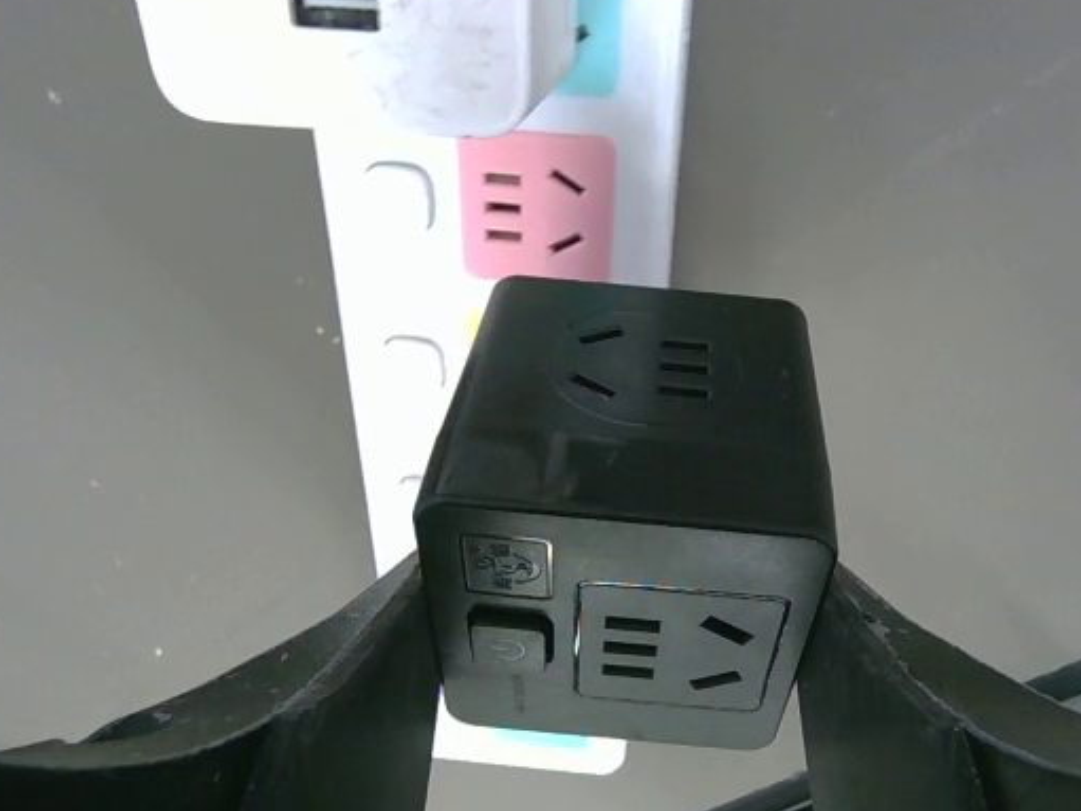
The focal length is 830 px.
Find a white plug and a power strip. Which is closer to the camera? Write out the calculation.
White plug: at (438, 34), depth ≈ 11.3 cm
Power strip: at (565, 197), depth ≈ 18.1 cm
Compare the depths: 11.3 < 18.1
Closer: white plug
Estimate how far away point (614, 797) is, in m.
0.346
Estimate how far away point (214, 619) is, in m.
0.307
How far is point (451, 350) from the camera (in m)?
0.205
